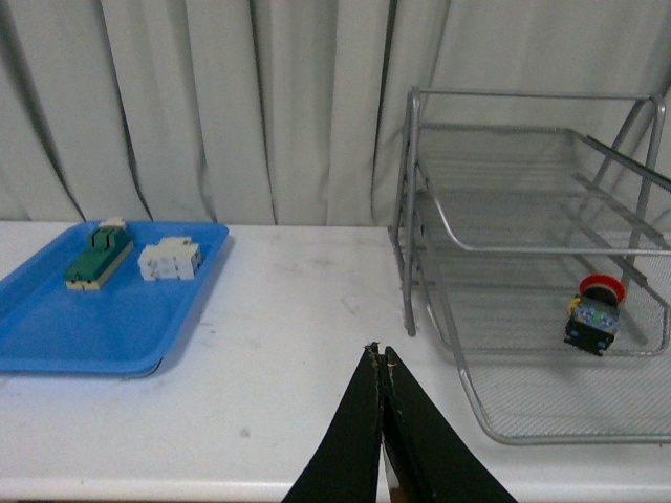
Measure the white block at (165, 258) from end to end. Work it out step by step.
Real span ≈ 8.6 cm
Edge pixels: (138, 258), (201, 258)
Apparent span = 201 - 138 = 63 px
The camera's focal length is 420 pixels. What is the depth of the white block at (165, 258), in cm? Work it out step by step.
Depth = focal length * real span / apparent span = 420 * 8.6 / 63 = 57.3 cm
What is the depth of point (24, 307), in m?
0.546
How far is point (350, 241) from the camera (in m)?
0.708
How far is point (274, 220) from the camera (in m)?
0.734
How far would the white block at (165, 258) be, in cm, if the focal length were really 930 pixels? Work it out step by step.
Depth = focal length * real span / apparent span = 930 * 8.6 / 63 = 127.0 cm
